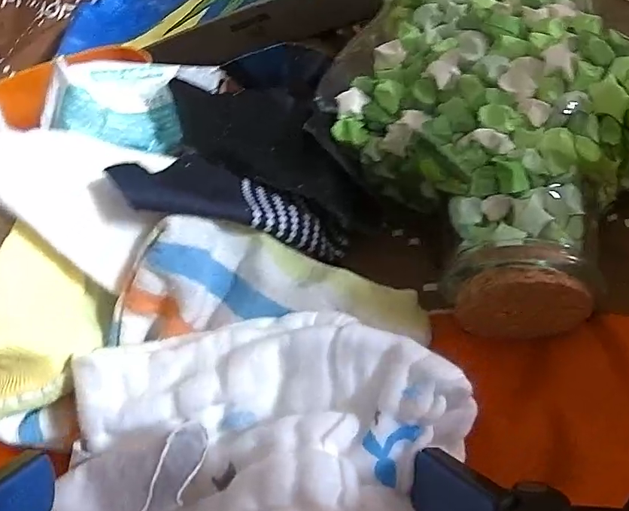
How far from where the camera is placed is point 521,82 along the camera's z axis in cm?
17.8

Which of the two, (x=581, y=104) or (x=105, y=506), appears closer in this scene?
(x=105, y=506)

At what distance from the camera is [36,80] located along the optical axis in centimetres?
24.7

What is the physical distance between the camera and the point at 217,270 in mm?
185

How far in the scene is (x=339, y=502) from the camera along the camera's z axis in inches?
4.69

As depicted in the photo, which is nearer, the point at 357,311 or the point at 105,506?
the point at 105,506

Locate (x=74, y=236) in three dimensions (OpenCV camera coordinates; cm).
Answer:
(-7.9, -0.8, 17.5)

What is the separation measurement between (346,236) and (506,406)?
0.285 feet

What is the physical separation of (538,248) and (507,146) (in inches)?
1.44

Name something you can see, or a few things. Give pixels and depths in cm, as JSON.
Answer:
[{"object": "striped sock", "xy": [241, 281], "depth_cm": 18.7}, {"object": "navy sock", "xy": [263, 191], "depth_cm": 19.9}, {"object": "white cloth", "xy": [263, 439], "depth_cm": 13.2}, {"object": "white sock", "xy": [15, 206], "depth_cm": 16.5}, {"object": "yellow sock", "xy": [30, 326], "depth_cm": 17.0}]

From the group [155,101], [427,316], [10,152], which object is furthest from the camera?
[155,101]

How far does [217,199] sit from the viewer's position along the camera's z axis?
18.4 centimetres

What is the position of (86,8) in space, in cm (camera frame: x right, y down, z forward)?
(-17.8, -20.9, 40.0)

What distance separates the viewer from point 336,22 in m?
0.286

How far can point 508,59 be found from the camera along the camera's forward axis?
183 millimetres

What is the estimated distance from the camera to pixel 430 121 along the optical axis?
7.49 inches

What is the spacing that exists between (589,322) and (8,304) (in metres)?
0.194

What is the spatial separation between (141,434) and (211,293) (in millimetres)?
53
